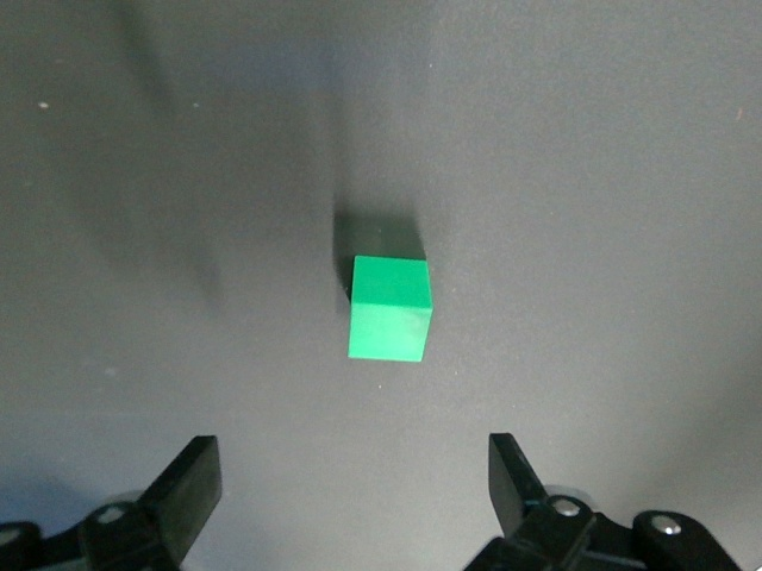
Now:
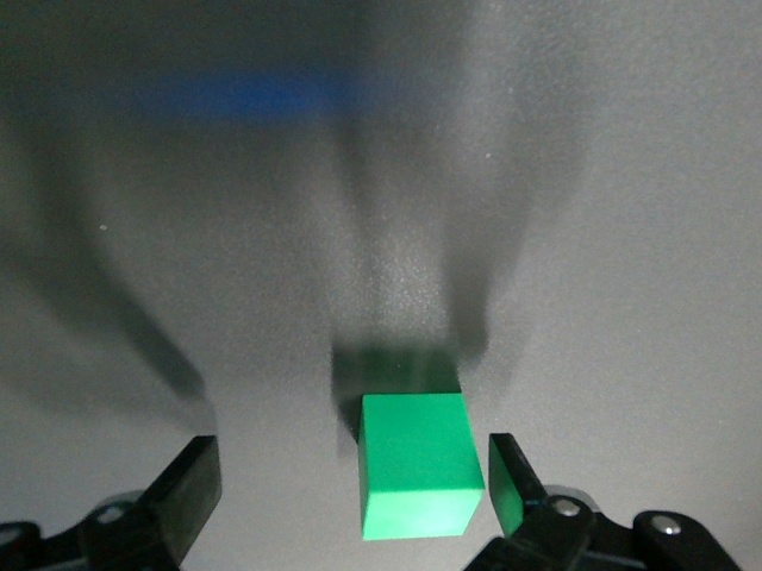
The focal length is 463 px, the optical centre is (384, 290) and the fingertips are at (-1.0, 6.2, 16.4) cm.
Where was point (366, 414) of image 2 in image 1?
[356, 265]
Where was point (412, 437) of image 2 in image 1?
[387, 279]
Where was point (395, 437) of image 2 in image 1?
[376, 279]
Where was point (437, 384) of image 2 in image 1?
[408, 250]
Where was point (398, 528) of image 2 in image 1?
[374, 343]
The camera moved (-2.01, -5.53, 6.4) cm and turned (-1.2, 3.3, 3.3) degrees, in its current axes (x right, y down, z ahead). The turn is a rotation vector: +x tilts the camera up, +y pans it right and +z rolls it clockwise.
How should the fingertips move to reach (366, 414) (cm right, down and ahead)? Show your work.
Same point in image 1: (356, 265)
Lens distortion: small
Corrected for the turn = (356, 265) rotated by (1.2, -3.3, -3.3) degrees = (327, 258)
Disparity in y = 258 - 414 = -156 px
Pixels from centre = 258 - 290 = -32 px
Depth = (focal length * move down - pixels from centre * move ahead) / disparity = (463 * (-5.53) - (-32) * 6.4) / (-156) = (-2560.39 - (-204.8)) / (-156) = -2355.59 / (-156) = 15.1 cm
Right of the camera = (x - centre x) * depth / focal length = (366 - 384) * 15.1 / 463 = -0.6 cm
Down from the camera = (y - centre y) * depth / focal length = (414 - 290) * 15.1 / 463 = 4.0 cm
Offset = (right, down, depth) - fingertips = (-0.6, 4.0, 15.1) - (-1.0, 6.2, 16.4) = (0.4, -2.2, -1.3) cm
Is that point where the fingertips would close? no
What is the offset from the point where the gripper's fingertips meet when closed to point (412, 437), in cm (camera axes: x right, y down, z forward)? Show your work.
Same point in image 1: (387, 279)
Lens distortion: small
Corrected for the turn = (387, 279) rotated by (1.2, -3.3, -3.3) degrees = (359, 270)
Disparity in y = 270 - 437 = -167 px
Pixels from centre = 270 - 290 = -20 px
Depth = (focal length * move down - pixels from centre * move ahead) / disparity = (463 * (-5.53) - (-20) * 6.4) / (-167) = (-2560.39 - (-128)) / (-167) = -2432.39 / (-167) = 14.6 cm
Right of the camera = (x - centre x) * depth / focal length = (412 - 384) * 14.6 / 463 = 0.9 cm
Down from the camera = (y - centre y) * depth / focal length = (437 - 290) * 14.6 / 463 = 4.6 cm
Offset = (right, down, depth) - fingertips = (0.9, 4.6, 14.6) - (-1.0, 6.2, 16.4) = (1.9, -1.6, -1.8) cm
Is that point where the fingertips would close? maybe
